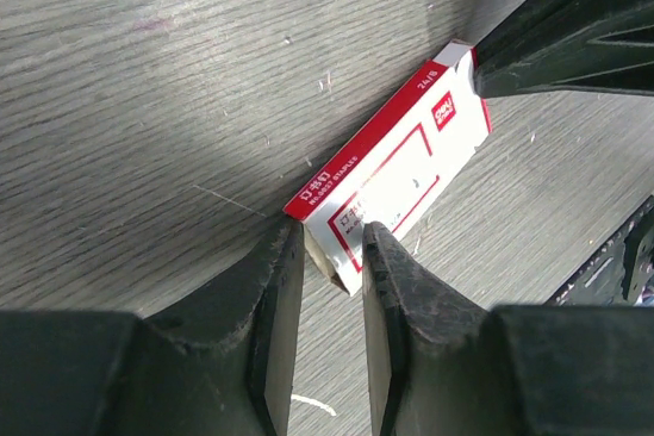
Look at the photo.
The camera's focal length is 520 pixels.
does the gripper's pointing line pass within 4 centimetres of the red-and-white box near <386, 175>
Yes.
